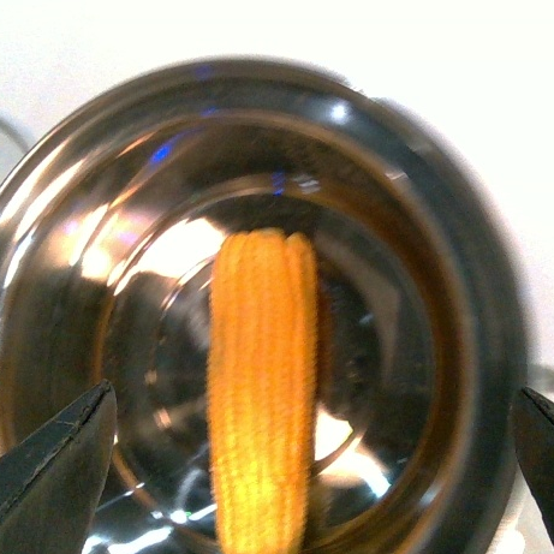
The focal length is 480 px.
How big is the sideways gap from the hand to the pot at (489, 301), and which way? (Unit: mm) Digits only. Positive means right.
64

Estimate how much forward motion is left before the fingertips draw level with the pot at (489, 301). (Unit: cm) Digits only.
6.1

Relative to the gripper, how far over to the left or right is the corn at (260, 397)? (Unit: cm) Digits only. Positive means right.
-1.4

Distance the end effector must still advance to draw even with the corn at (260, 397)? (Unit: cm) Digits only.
9.6

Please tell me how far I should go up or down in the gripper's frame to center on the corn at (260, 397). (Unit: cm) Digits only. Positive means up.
-8.6

